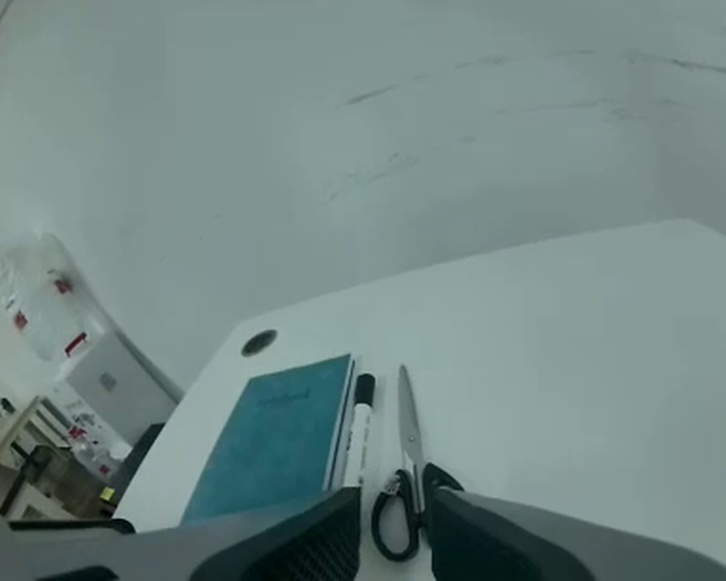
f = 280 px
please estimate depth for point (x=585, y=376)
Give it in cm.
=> 18.4 cm
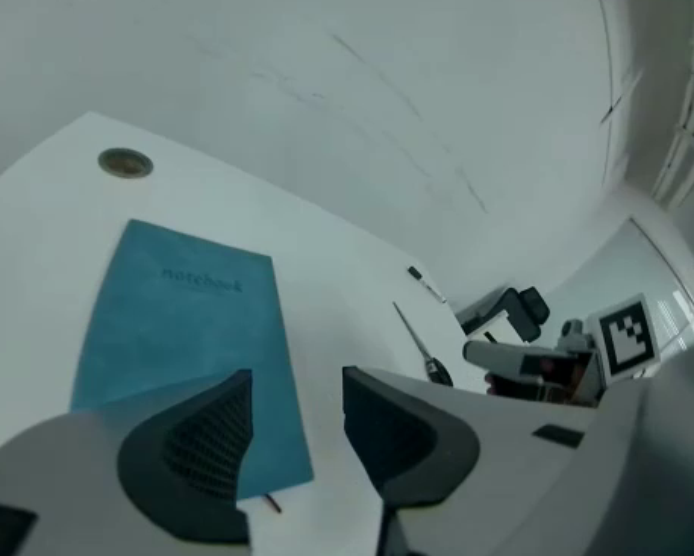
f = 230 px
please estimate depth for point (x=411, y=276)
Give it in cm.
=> 58.8 cm
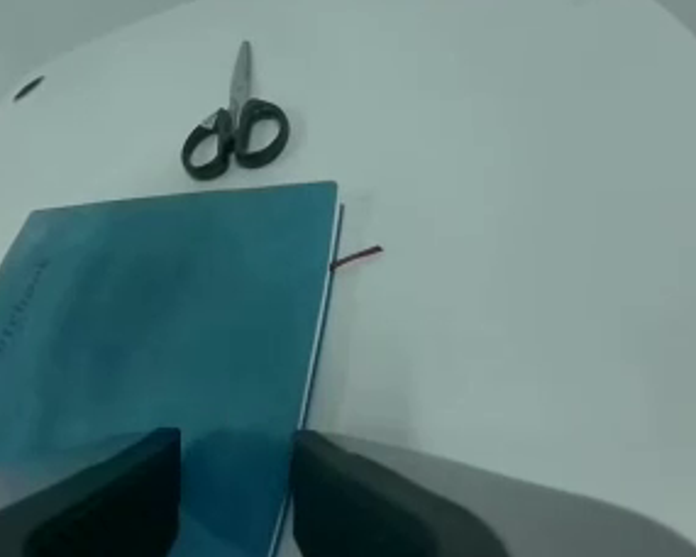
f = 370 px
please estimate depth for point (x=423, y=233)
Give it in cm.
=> 15.0 cm
